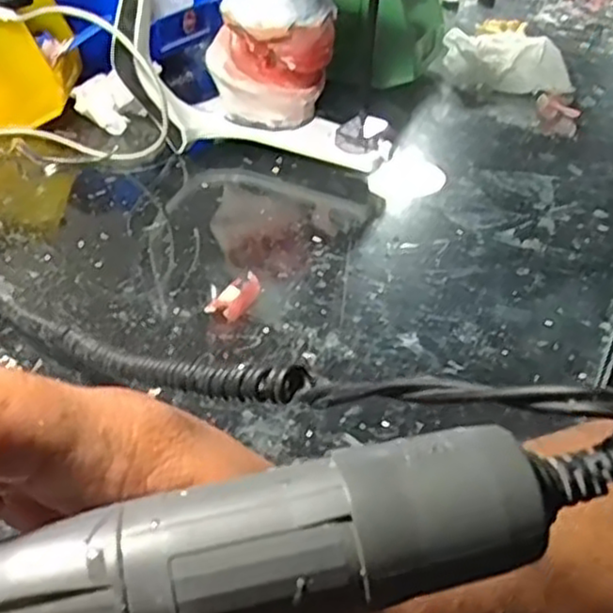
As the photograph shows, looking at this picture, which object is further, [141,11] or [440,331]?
[141,11]

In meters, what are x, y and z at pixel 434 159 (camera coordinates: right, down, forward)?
(0.122, -0.140, 0.700)

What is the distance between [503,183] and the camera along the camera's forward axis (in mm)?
508

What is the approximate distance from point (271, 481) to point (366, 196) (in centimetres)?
39.0

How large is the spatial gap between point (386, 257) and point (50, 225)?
0.672 feet

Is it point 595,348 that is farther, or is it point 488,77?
point 488,77

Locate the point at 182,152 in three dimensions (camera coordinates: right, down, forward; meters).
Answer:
(-0.090, -0.112, 0.525)

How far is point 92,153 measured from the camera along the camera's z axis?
516mm

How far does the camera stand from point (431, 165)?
722 mm

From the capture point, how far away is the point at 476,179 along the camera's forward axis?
1.684 feet

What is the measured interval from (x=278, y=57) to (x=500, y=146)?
0.626ft

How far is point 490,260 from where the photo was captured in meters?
0.432

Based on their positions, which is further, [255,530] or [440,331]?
[440,331]

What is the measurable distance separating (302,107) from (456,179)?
11.9 cm

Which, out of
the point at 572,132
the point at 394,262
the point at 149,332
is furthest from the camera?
the point at 572,132

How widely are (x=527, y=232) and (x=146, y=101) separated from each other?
26.9cm

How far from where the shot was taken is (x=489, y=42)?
2.183ft

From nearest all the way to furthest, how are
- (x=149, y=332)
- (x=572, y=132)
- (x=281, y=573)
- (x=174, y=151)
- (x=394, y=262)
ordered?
(x=281, y=573) → (x=149, y=332) → (x=394, y=262) → (x=174, y=151) → (x=572, y=132)

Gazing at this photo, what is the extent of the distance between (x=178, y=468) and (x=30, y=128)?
465 millimetres

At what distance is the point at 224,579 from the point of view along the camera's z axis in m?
0.124

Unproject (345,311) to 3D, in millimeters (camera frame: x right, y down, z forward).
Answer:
(20, 2, 387)

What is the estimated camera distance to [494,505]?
0.430 feet

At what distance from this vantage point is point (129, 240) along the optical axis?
43.3 cm
